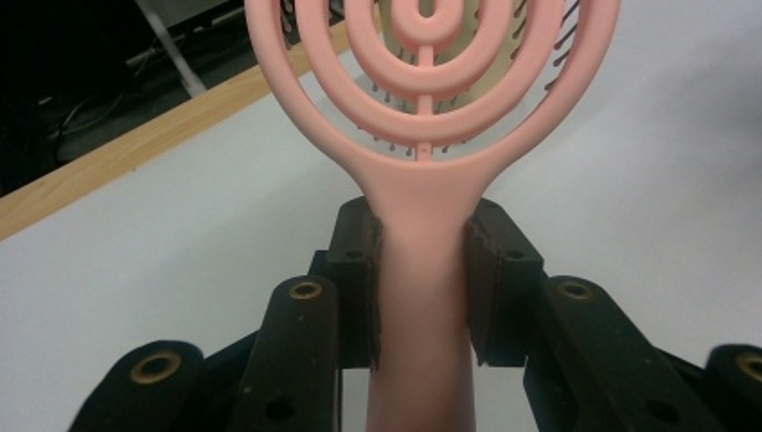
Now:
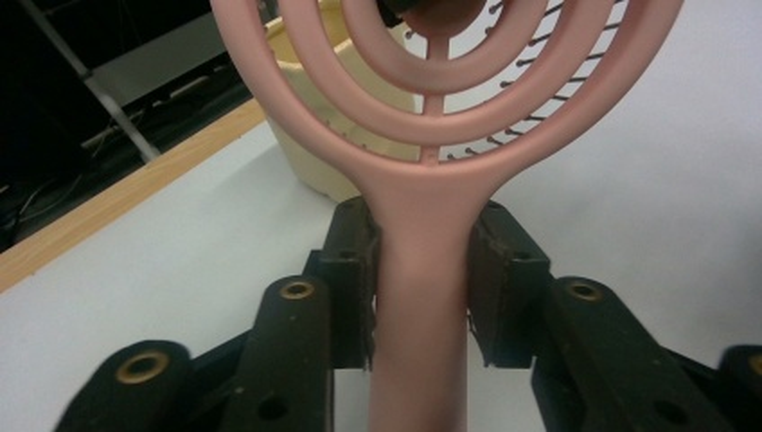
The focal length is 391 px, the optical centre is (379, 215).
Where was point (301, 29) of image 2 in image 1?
moved
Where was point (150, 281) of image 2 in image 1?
[251, 188]
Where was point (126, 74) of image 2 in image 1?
out of view
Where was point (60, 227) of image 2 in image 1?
[147, 131]
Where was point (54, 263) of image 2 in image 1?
[153, 162]
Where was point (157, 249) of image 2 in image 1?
[254, 159]
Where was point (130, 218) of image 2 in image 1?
[223, 128]
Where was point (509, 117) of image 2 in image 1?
moved
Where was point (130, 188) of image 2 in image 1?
[213, 100]
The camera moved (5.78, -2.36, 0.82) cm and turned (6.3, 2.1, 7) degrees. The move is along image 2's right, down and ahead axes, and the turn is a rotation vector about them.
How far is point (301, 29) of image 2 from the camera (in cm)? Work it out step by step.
Same point in image 1: it moved, so can't triangulate
Estimated depth ≈ 6.5 cm
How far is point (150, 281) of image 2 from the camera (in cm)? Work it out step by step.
Same point in image 1: (251, 188)
Lens distortion: small
With the camera's turn undone = (251, 188) rotated by (-6.3, -2.1, -7) degrees = (235, 248)
Parallax in x = 235 - 150 = 85 px
Pixels from centre = 235 - 379 = -144 px
Depth = (focal length · move right - pixels from centre · move ahead) / parallax = (391 · 5.78 - (-144) · 0.82) / 85 = (2259.98 - (-118.08)) / 85 = 2378.06 / 85 = 28.0 cm
